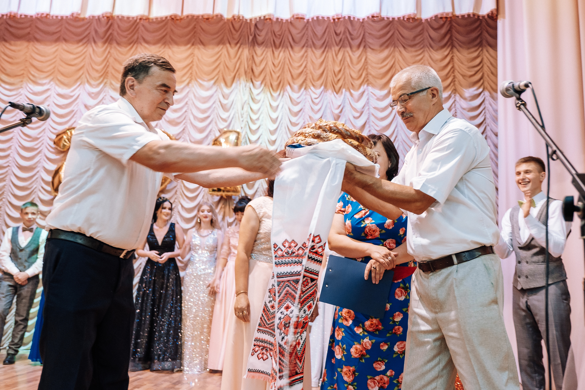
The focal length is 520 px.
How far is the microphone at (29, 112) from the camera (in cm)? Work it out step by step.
Edge pixels: (8, 105), (50, 110)
Physical size across the line of sight ≈ 12.1 cm
Apparent size = sqrt((50 - 8)^2 + (110 - 105)^2) = 42 px
Distance from the camera = focal length * physical size / apparent size = 520 * 12.1 / 42 = 149.8 cm
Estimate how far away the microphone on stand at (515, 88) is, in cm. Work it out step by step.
Edge pixels: (499, 87), (531, 87)
Physical size across the line of sight ≈ 8.9 cm
Apparent size = 531 - 499 = 32 px
Distance from the camera = focal length * physical size / apparent size = 520 * 8.9 / 32 = 144.6 cm
